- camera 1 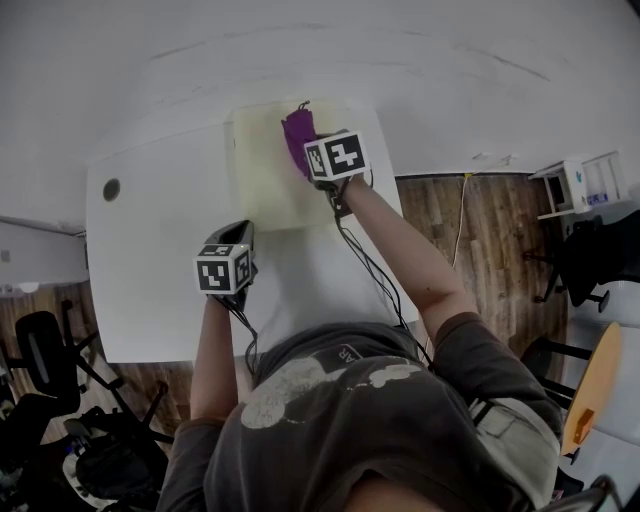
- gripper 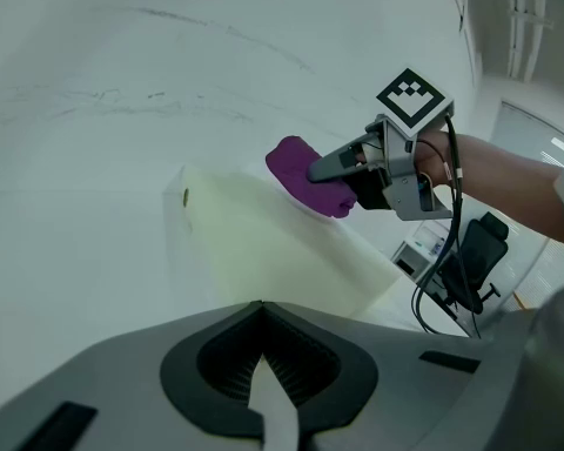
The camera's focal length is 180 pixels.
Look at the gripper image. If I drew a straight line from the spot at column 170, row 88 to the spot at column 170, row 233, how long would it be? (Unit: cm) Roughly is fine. Approximately 23 centimetres.
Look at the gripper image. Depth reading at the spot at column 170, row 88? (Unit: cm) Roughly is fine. Approximately 20 centimetres.
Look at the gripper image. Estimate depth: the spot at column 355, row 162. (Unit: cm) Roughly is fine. Approximately 20 centimetres.
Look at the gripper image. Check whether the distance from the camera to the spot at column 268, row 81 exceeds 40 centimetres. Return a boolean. False
